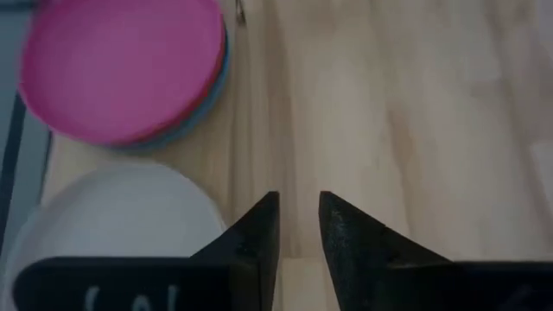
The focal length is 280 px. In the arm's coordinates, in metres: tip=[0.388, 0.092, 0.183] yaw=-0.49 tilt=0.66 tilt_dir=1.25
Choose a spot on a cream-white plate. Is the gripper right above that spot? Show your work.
Cream-white plate: at (112, 215)
Going straight down, the gripper lands at: (313, 230)
Gap right in the picture ≈ -0.178 m
Gap up in the picture ≈ 0.011 m
Picture right, in the arm's axes = (cos(yaw), sin(yaw)) = (cos(-0.49), sin(-0.49)) = (0.882, -0.471)
Picture up, in the arm's axes = (-sin(yaw), cos(yaw)) = (0.471, 0.882)
Move = gap right × picture right + gap up × picture up = -0.178 × (0.882, -0.471) + 0.011 × (0.471, 0.882) = (-0.152, 0.094) m
Target = tip + move = (0.388, 0.092) + (-0.152, 0.094) = (0.236, 0.186) m
Length of the move = √((-0.152)² + 0.094²) = 0.179 m
Lined up (within 0.02 m)? 0.179 ≥ 0.02, so no
